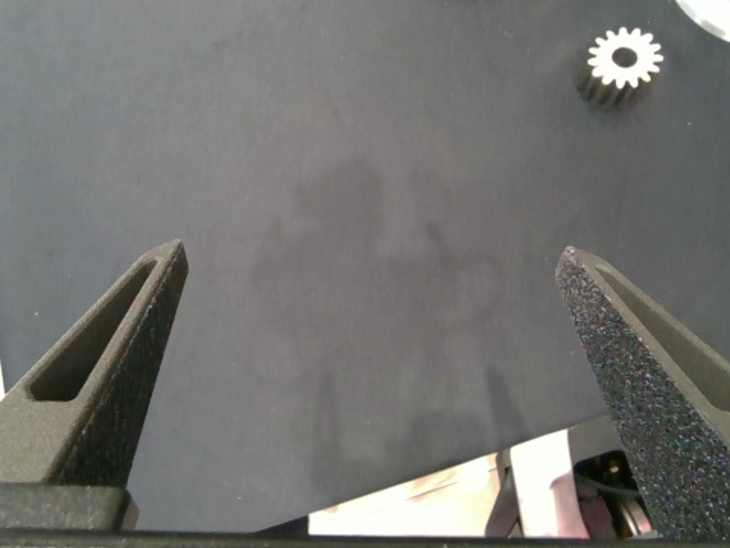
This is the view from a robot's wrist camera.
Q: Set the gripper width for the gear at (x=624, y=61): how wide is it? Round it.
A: 4 cm
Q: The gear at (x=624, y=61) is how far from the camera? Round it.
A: 30 cm
